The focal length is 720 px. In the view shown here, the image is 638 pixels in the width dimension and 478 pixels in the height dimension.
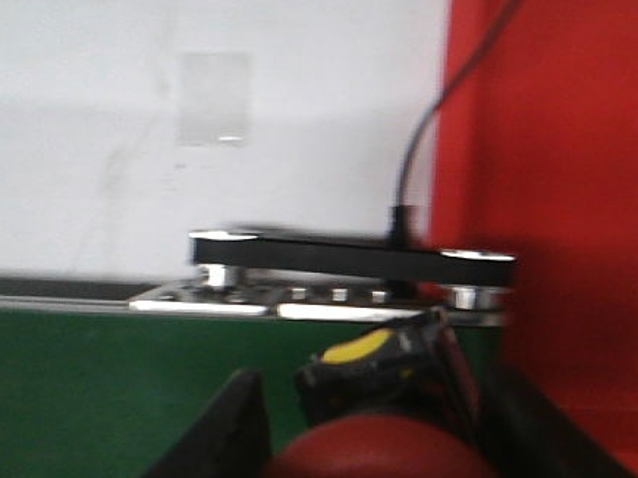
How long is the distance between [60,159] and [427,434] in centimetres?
25.8

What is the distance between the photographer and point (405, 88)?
0.309 m

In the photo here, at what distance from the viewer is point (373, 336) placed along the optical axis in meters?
0.127

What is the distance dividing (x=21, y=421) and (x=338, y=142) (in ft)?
0.522

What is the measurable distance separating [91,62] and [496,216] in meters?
0.185

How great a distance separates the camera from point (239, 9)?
1.026 feet

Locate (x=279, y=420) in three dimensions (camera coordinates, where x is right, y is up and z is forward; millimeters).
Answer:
(-13, -60, 242)

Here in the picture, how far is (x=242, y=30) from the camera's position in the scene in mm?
313

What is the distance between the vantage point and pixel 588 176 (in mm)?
306

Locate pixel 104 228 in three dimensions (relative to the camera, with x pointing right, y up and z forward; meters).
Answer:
(-0.090, 0.005, 0.314)

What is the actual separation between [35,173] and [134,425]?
127mm

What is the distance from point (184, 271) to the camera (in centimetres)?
31.3

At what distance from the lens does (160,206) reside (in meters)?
0.314

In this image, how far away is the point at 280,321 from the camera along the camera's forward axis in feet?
0.796

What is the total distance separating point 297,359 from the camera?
241 millimetres

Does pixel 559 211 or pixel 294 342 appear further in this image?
pixel 559 211

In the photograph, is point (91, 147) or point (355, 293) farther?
point (91, 147)

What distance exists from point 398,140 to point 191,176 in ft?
0.295

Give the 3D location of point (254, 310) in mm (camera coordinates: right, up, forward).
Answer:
(-22, -24, 245)

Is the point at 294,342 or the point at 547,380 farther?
the point at 547,380

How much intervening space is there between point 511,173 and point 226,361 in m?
0.147
